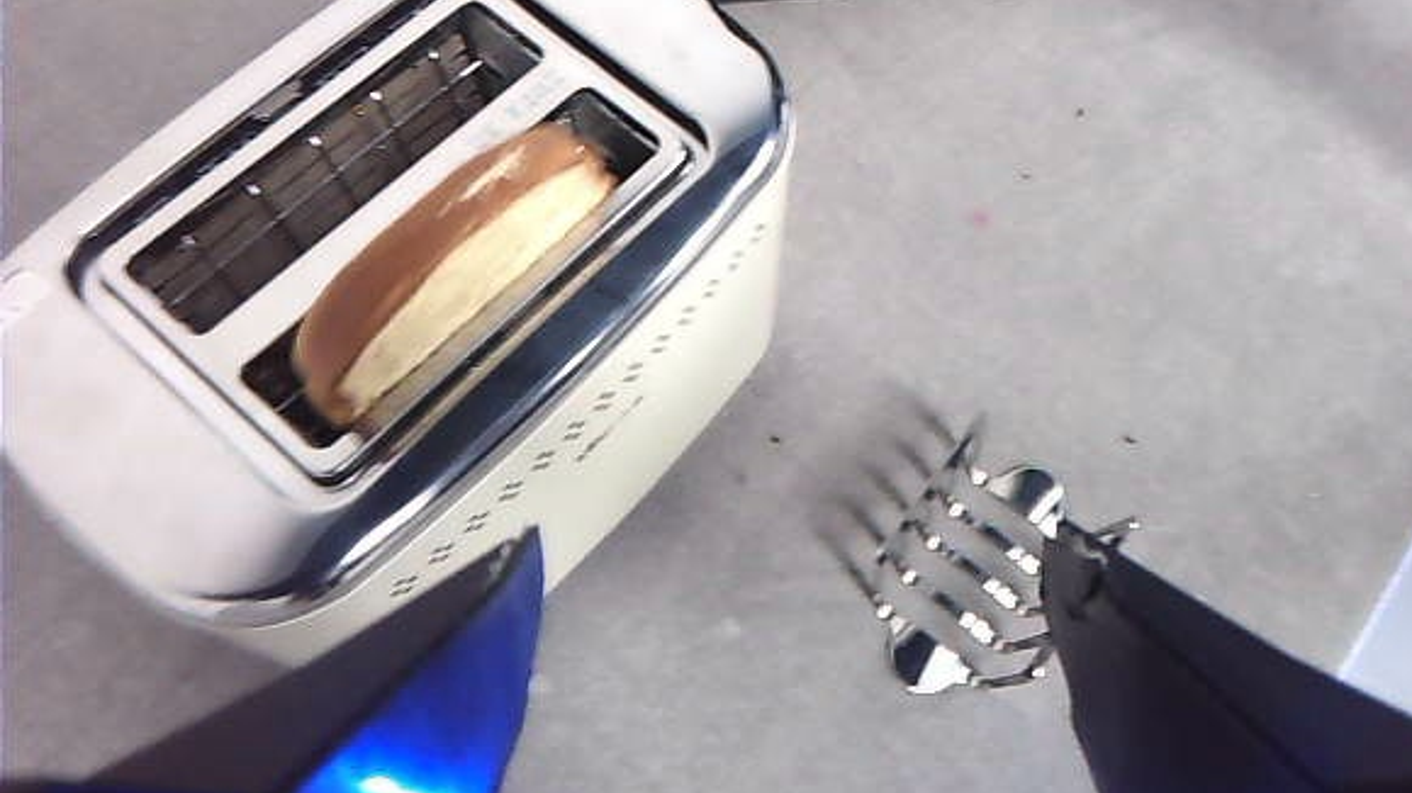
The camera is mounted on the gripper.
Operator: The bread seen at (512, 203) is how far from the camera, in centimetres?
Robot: 29.6 centimetres
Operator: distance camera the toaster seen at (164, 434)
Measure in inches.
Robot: 12.3 inches
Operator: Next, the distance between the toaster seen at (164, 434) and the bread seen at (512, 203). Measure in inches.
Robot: 4.8 inches
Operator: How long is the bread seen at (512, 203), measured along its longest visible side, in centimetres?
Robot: 9.9 centimetres
